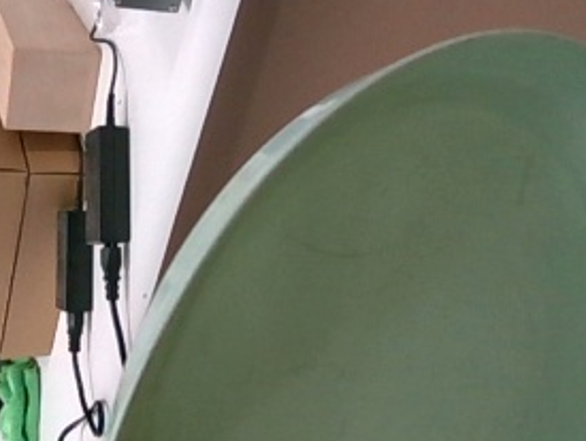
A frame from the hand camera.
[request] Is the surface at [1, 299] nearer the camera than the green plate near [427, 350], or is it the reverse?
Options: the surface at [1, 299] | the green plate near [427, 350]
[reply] the green plate near [427, 350]
